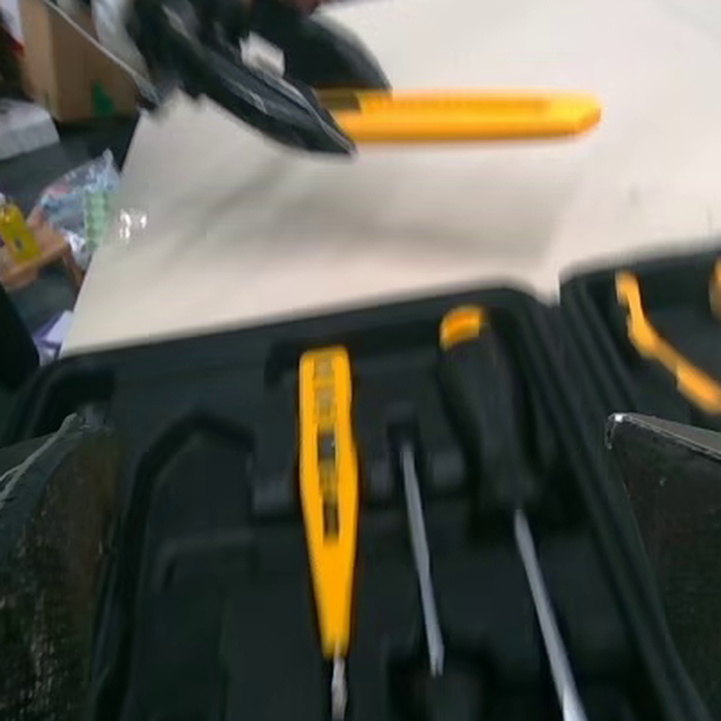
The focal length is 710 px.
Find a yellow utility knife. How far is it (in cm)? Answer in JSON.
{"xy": [327, 375], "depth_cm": 24.3}
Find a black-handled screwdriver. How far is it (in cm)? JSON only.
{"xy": [474, 366], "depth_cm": 22.8}
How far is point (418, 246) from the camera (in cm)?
31.4
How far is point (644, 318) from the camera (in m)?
0.240
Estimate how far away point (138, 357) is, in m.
0.260
